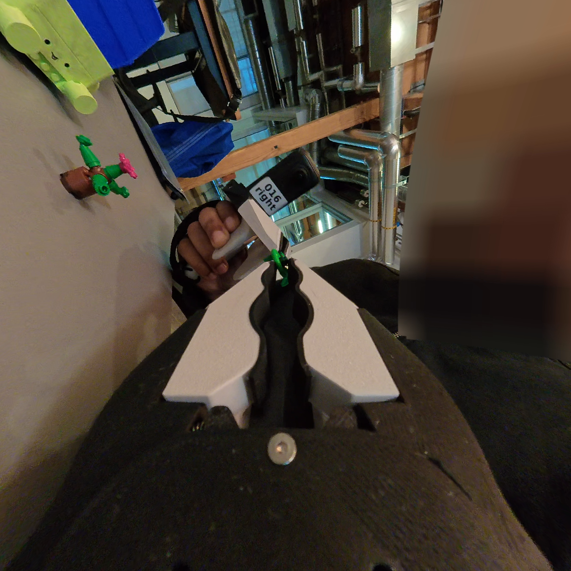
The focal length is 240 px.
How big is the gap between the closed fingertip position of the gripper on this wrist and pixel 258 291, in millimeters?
53

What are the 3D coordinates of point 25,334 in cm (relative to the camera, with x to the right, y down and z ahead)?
(-9.0, 1.7, 8.3)

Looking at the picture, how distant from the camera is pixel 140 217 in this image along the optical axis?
24.7 centimetres

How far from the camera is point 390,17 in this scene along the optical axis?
193.3cm

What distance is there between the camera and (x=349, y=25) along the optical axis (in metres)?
2.996

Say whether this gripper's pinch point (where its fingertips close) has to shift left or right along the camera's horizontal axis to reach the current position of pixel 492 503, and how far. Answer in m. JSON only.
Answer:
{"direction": "right", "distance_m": 0.040}

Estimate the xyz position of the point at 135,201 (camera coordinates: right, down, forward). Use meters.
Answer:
(-0.158, -0.088, 0.251)

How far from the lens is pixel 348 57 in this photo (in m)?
3.221

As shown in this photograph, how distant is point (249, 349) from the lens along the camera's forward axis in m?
0.077

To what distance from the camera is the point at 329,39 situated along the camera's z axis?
341.4cm

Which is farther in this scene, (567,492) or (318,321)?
(567,492)

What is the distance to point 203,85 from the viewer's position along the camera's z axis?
77.17 inches

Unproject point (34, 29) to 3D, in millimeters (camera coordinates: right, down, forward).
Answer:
(-141, -144, 135)

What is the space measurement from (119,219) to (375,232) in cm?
331.4

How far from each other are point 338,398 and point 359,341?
22 mm

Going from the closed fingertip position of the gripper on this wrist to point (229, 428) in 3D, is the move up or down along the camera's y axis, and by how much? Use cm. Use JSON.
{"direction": "down", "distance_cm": 4.8}

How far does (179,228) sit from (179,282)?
59 mm

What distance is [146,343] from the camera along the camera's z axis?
0.504 feet

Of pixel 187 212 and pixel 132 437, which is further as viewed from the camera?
pixel 187 212

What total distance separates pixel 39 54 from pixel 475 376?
453mm

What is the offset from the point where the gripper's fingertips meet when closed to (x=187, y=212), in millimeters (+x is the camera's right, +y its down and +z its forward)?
(-1757, -1294, 4142)

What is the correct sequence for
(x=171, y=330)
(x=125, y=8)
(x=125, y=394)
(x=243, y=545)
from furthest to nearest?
(x=125, y=8) → (x=171, y=330) → (x=125, y=394) → (x=243, y=545)

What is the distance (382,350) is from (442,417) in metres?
0.023

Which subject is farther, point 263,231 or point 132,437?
point 263,231

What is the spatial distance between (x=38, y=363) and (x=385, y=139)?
2.922m

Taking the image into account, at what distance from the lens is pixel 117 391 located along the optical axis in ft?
0.214

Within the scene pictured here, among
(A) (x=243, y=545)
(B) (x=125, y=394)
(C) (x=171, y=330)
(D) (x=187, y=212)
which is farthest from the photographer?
(D) (x=187, y=212)
